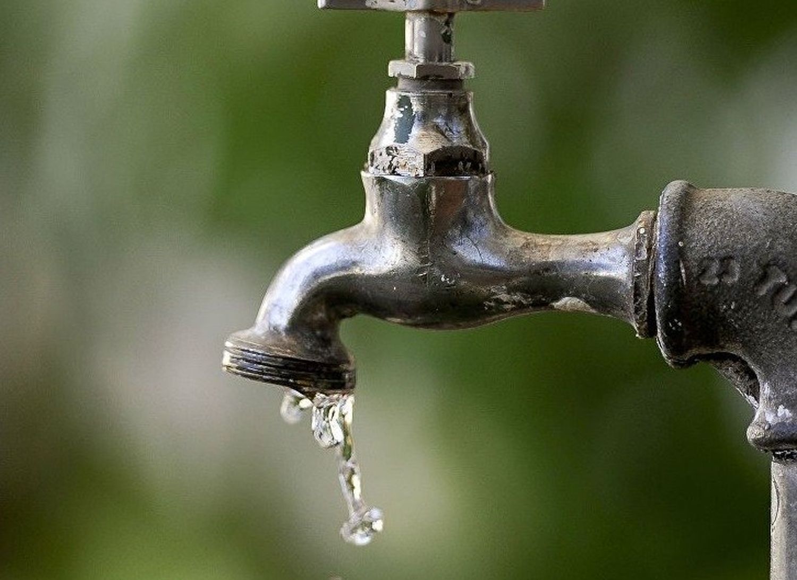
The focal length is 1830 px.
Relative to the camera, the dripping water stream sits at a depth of 39.8cm.
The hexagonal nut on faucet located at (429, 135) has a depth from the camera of 35.3cm.
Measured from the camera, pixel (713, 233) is 33.4cm away.
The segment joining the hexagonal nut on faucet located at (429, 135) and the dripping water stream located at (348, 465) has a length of 8.4cm.
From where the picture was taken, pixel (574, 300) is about 35.1cm away.
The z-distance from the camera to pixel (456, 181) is 35.5cm.
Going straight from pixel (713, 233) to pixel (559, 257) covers 3.2cm.
